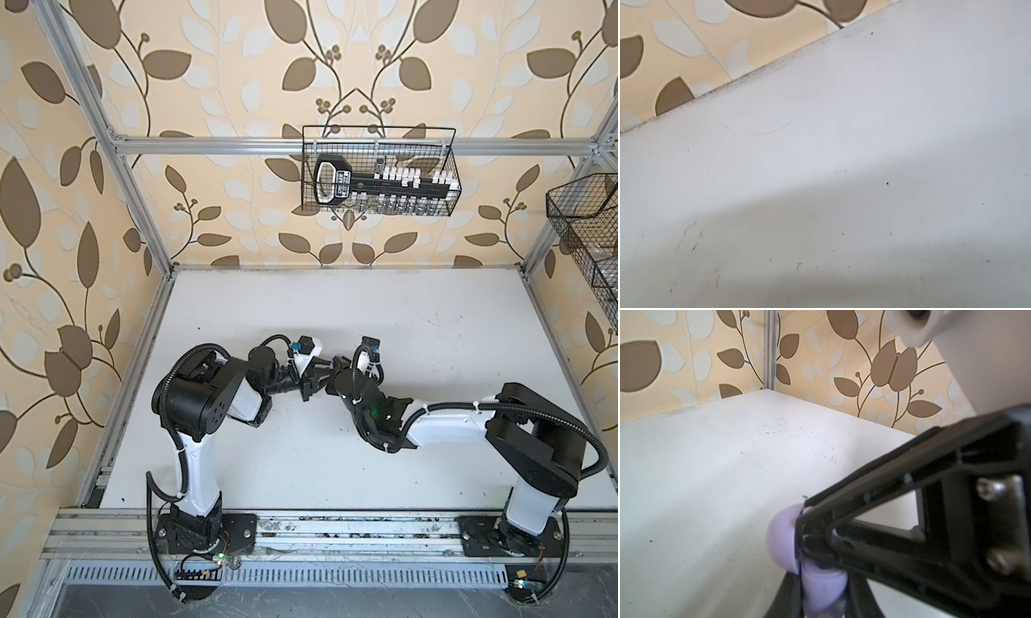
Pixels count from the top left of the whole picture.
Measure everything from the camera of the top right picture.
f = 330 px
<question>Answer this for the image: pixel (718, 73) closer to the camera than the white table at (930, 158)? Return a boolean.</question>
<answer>False</answer>
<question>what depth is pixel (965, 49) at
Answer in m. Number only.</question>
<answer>0.332</answer>
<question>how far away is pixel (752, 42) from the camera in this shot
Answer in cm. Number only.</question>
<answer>51.3</answer>
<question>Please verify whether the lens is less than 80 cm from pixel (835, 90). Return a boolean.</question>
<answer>True</answer>
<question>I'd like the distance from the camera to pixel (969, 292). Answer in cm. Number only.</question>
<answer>19.5</answer>
